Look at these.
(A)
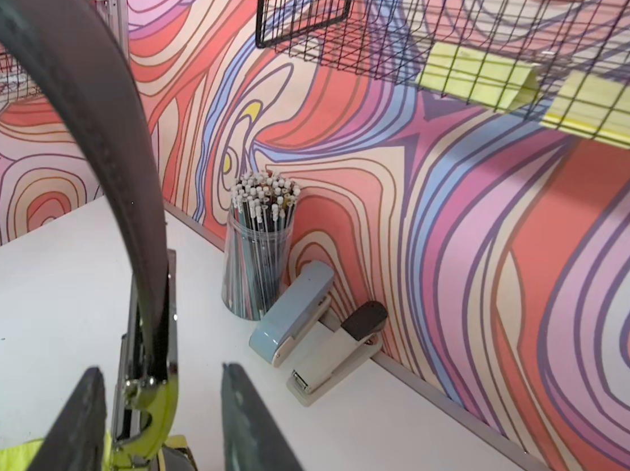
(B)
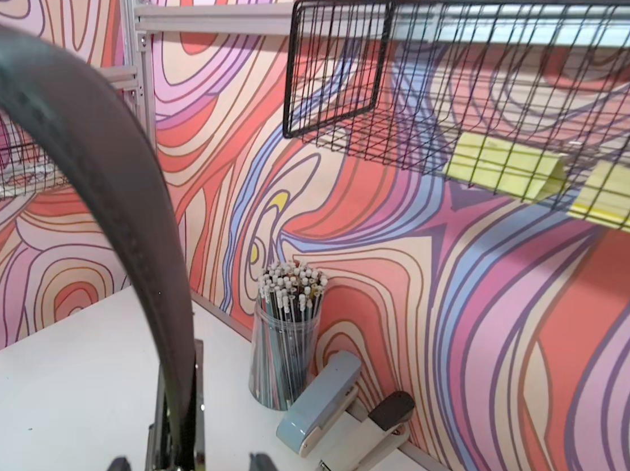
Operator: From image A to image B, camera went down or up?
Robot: Up
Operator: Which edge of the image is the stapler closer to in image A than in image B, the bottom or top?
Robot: Top
